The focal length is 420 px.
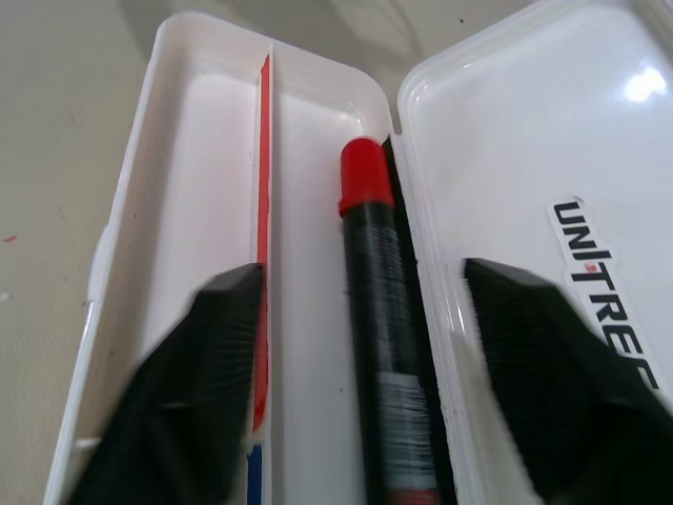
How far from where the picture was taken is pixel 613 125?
0.115m

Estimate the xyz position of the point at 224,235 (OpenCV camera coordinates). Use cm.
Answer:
(-3.2, -0.5, 12.3)

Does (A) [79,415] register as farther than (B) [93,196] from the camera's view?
No

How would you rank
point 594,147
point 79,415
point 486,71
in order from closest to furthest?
1. point 79,415
2. point 594,147
3. point 486,71

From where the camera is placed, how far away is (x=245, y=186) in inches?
5.29

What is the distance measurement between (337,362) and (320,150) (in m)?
0.079

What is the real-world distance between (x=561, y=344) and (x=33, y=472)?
0.354 ft

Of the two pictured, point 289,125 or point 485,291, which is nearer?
point 485,291

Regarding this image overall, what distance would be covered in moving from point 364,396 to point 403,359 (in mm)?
14

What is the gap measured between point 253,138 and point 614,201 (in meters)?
0.112

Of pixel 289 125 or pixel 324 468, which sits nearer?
pixel 324 468

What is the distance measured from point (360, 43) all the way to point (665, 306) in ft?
0.572

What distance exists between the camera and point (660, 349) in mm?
95

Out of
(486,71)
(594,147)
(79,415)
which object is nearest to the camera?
(79,415)

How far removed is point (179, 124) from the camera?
134 mm

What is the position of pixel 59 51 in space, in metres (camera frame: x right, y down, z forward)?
(-0.092, -0.068, 0.138)

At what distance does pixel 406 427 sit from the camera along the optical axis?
103 millimetres

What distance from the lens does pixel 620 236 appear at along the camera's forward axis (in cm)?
10.7

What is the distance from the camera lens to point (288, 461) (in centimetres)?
10.1

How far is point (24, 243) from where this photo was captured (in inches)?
4.24

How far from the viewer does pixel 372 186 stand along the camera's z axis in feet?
0.439

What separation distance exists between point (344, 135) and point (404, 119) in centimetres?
2.4

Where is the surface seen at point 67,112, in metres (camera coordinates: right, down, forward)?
(-0.083, -0.044, 0.129)
